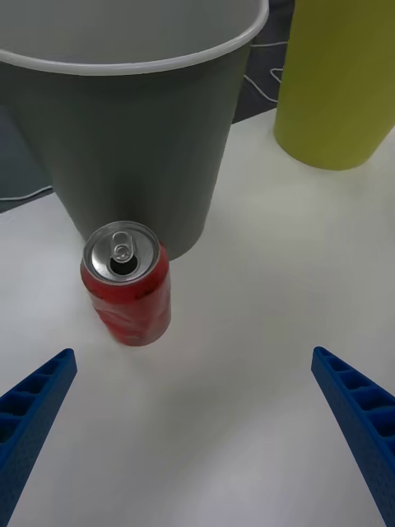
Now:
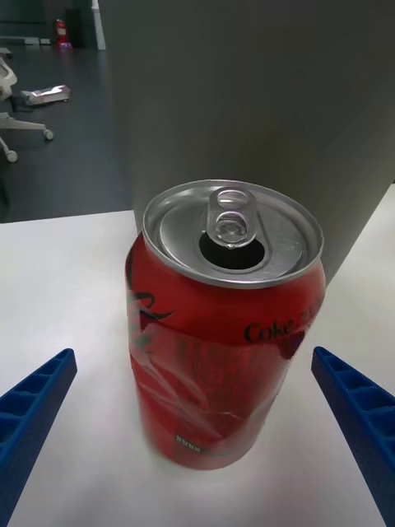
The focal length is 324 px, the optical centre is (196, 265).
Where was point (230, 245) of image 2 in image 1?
[123, 262]
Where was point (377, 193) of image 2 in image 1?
[207, 181]
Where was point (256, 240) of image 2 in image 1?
[133, 255]
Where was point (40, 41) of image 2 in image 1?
out of view
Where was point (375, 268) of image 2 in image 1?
[239, 198]
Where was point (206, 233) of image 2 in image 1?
[112, 258]
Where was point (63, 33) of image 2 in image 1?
out of view
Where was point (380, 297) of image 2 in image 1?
[240, 220]
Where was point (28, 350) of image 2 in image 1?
[29, 313]
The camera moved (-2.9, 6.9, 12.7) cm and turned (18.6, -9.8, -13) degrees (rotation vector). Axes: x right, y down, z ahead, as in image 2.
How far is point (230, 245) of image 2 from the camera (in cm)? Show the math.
In image 1: (123, 262)
Lens distortion: small
With the camera's turn undone = (123, 262) rotated by (-18.6, 9.8, 13) degrees = (168, 358)
Shift in y = 358 - 245 = 113 px
Pixels from centre = 358 - 265 = 93 px
Depth = (focal length * move down - pixels from centre * move ahead) / shift = (324 * 6.9 - 93 * 12.7) / 113 = (2235.6 - 1181.1) / 113 = 1054.5 / 113 = 9.3 cm
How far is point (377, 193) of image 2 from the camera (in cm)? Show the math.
In image 1: (207, 181)
Lens distortion: small
With the camera's turn undone = (207, 181) rotated by (-18.6, 9.8, 13) degrees = (269, 298)
Shift in x = 269 - 377 = -108 px
Pixels from centre = 269 - 196 = 73 px
Depth = (focal length * move right - pixels from centre * move ahead) / shift = (324 * (-2.9) - 73 * 12.7) / (-108) = (-939.6 - 927.1) / (-108) = -1866.7 / (-108) = 17.3 cm
